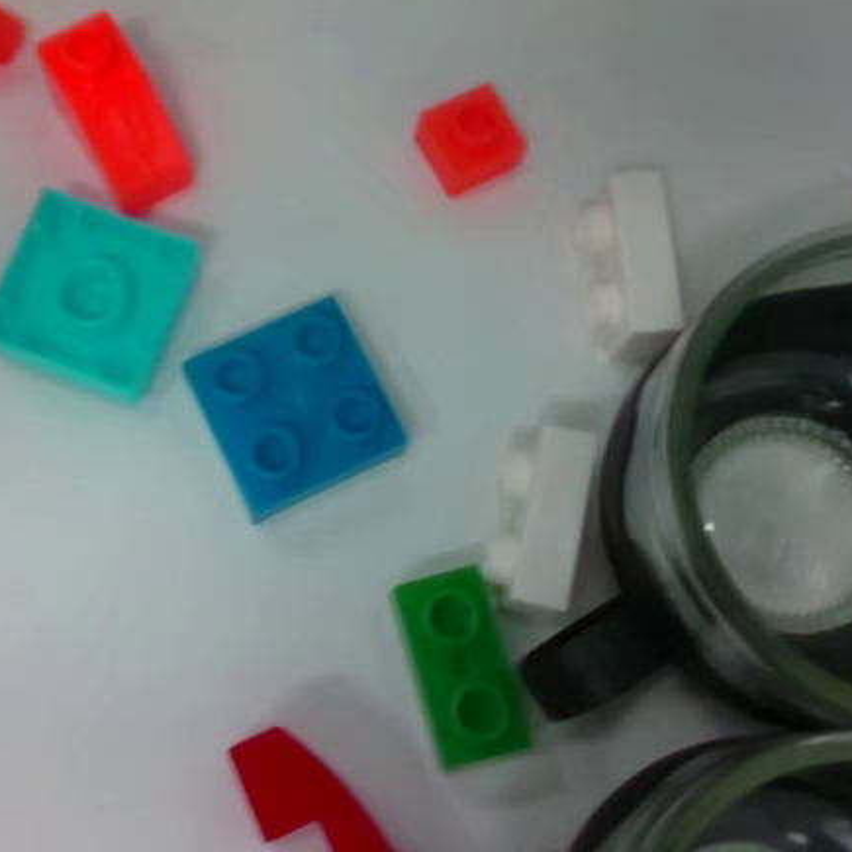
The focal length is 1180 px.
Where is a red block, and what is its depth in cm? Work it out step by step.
Pixel: (94, 73)
Edges: (69, 27), (164, 197)
Size in the image = sqrt((164 - 69)^2 + (197 - 27)^2) = 195 px
True size: about 3.7 cm
Depth = focal length * true size / size in the image = 1180 * 3.7 / 195 = 22.4 cm
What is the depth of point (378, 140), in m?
0.242
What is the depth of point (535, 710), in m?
0.210
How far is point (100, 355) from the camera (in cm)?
22.1
